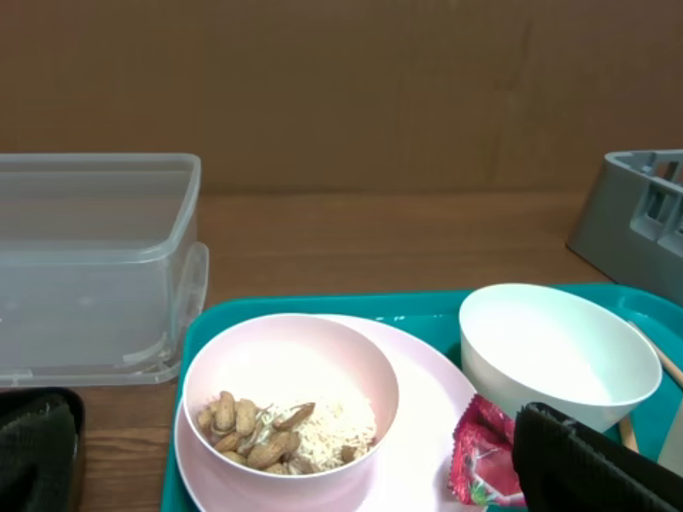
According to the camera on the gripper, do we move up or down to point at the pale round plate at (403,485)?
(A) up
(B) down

(B)

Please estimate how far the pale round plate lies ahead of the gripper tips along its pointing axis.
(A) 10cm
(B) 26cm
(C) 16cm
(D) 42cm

(A)

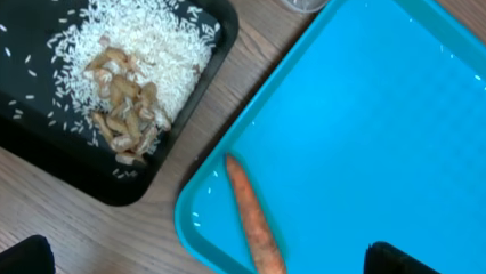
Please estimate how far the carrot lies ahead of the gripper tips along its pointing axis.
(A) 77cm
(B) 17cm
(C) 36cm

(B)

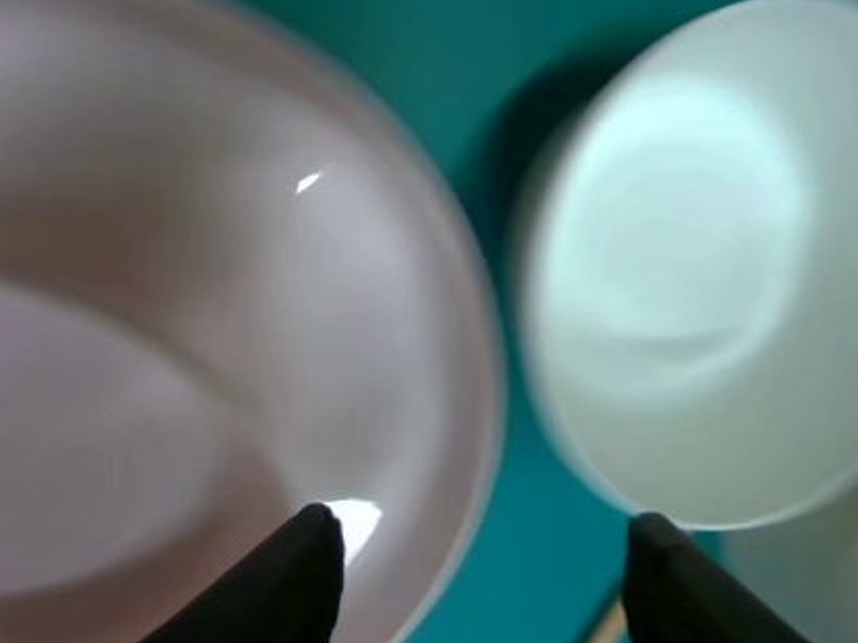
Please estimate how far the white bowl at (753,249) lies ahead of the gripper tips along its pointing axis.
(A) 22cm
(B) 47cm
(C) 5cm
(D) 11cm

(D)

